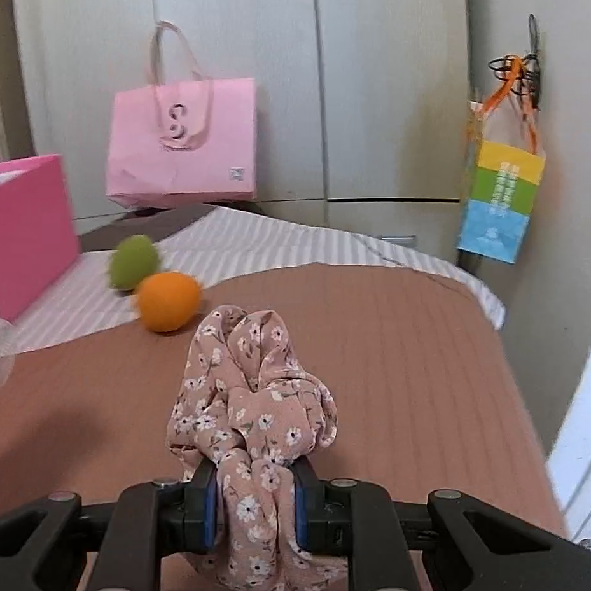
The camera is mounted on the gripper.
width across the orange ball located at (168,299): 1.7 inches
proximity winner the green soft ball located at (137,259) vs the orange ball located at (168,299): the orange ball
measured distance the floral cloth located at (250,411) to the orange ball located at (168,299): 7.6 inches
